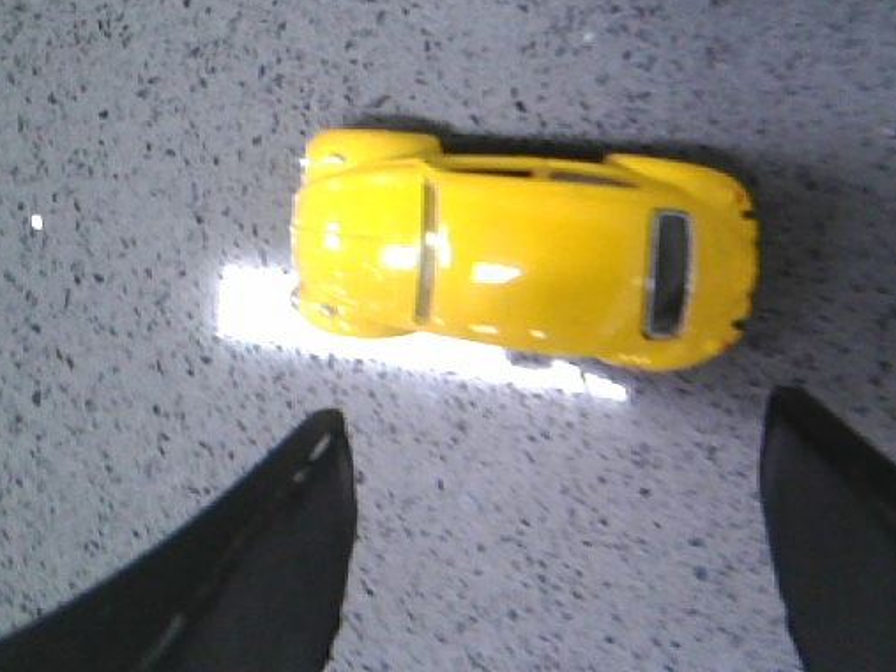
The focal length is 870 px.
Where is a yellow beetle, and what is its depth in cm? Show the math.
Location: (619, 260)
Edges: (292, 222), (757, 275)
Apparent span = √((757 - 292)² + (275 - 222)²) = 468 px
True span ≈ 10.2 cm
Distance = focal length × true span / apparent span = 870 × 10.2 / 468 = 19.0 cm
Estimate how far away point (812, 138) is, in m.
0.202
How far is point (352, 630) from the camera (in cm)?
21.9
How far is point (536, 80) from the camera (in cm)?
20.7
